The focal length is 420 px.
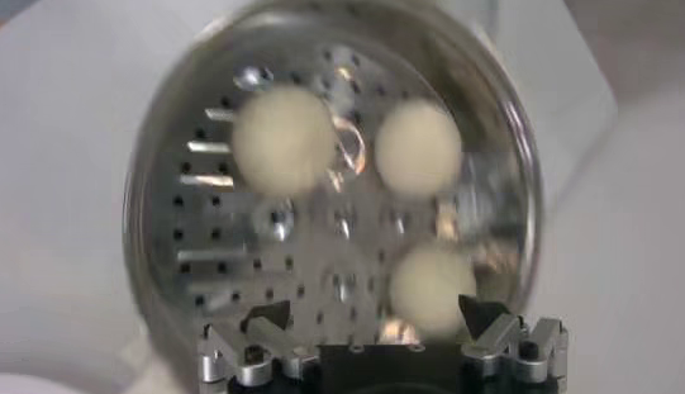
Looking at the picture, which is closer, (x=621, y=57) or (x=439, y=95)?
(x=439, y=95)

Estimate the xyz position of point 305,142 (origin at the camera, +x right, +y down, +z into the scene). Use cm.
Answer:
(-2.4, -3.5, 27.4)

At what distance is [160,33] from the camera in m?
0.420

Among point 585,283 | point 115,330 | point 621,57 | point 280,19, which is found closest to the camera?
point 280,19

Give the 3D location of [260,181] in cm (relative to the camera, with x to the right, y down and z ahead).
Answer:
(-5.4, -1.0, 28.0)

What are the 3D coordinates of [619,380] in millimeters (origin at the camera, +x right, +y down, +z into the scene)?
(286, 189, 410)

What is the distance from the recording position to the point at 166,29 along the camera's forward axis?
1.384 feet

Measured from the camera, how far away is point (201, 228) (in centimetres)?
29.0

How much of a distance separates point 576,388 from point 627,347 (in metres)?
0.069

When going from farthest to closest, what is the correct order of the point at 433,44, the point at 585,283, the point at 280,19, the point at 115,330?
the point at 585,283, the point at 115,330, the point at 433,44, the point at 280,19

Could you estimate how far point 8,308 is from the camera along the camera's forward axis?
0.368 meters

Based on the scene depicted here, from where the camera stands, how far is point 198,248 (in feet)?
0.950

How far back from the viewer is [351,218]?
0.338 meters

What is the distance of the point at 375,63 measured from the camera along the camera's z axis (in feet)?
1.135

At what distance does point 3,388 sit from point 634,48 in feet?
3.531

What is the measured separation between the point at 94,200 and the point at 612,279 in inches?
22.91

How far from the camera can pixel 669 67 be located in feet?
2.298

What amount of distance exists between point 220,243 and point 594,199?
557 millimetres

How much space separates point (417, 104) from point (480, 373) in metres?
0.233

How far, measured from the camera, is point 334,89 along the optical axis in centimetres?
33.2

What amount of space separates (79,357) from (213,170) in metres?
0.247

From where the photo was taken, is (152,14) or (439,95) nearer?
(439,95)

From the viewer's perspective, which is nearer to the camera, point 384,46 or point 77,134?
point 384,46
